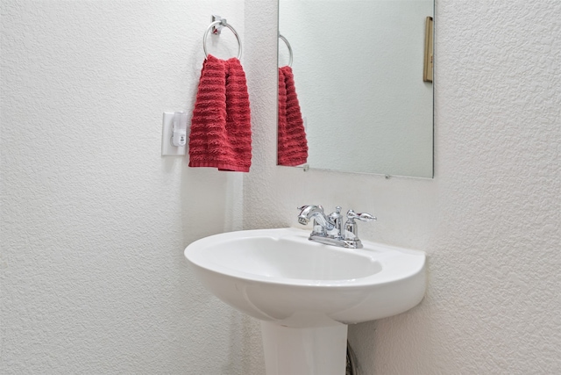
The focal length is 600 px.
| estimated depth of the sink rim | 1.4 metres. |
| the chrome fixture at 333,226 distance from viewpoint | 1.5 metres. |
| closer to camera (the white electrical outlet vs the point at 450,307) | The point at 450,307. |
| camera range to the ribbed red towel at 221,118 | 1.6 metres. |
